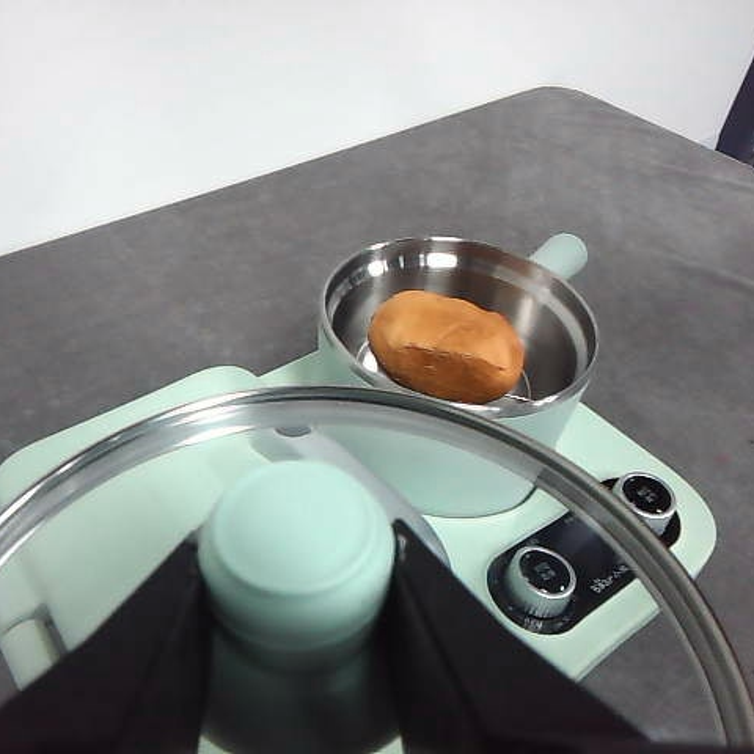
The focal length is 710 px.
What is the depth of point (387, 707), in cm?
11.0
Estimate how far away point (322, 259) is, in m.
0.686
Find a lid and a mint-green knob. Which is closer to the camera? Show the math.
Lid: at (570, 572), depth ≈ 36.3 cm
Mint-green knob: at (297, 541), depth ≈ 10.7 cm
Depths: 10.7 < 36.3
Closer: mint-green knob
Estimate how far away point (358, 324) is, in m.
0.434
